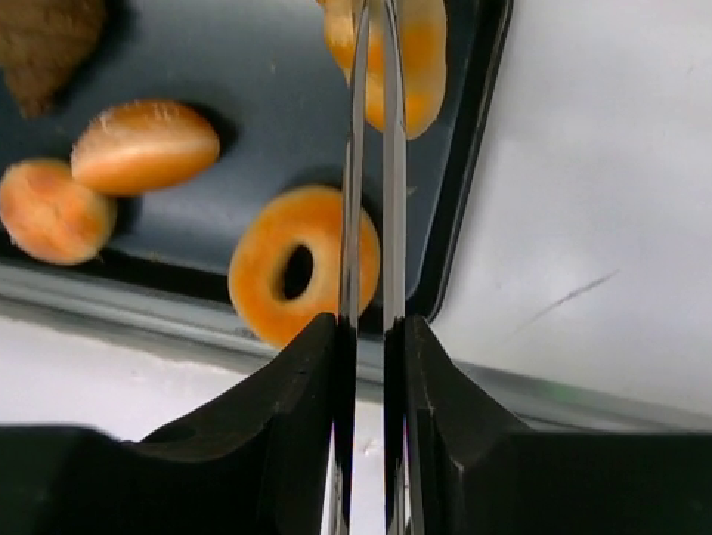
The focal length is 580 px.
Prompt: distance camera the long ridged roll at [417, 21]
(A) 133 millimeters
(B) 199 millimeters
Response: B

Prompt: Range to the oval roll at [142, 147]?
(A) 311 millimeters
(B) 1378 millimeters
(C) 2902 millimeters
(D) 655 millimeters
Response: A

Prompt: what depth is point [207, 308] at
(A) 382 millimeters
(B) 717 millimeters
Response: A

Prompt: Depth comparison between the round bun at [50, 210] and the black tray at [492, 21]: which is farther?
(A) the round bun
(B) the black tray
Response: A

Prompt: How far are the long ridged roll at [417, 21] and the round bun at [50, 210] from each other?
(A) 256 millimeters
(B) 181 millimeters
Response: A

Prompt: How far back from the lens is point [164, 288]?
(A) 382 millimeters
(B) 782 millimeters
Response: A

Prompt: What is the Euclidean distance between point [2, 238] and the oval roll at [142, 147]?
(A) 156 millimeters
(B) 34 millimeters
(C) 72 millimeters
Response: A

Prompt: What's the as-the-crow-flies distance from point [677, 361] to the black tray at [492, 21]?
(A) 113 millimeters
(B) 367 millimeters
(C) 248 millimeters
(D) 167 millimeters
Response: C

